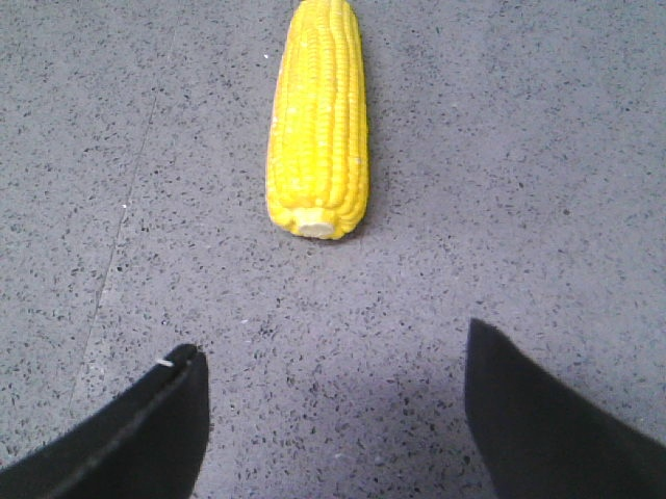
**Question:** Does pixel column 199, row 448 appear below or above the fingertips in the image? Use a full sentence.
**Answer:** In the image, pixel column 199, row 448 is below the fingertips.

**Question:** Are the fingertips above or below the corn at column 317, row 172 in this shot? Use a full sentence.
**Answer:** In the shot, the fingertips are below the corn at column 317, row 172.

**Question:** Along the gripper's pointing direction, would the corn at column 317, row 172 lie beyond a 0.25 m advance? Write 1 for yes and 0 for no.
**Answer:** 0

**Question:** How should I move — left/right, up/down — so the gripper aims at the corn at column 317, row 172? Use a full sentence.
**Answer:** For a straight-on approach to the corn at column 317, row 172, shift the end effector 0.010 m left and 0.016 m up.

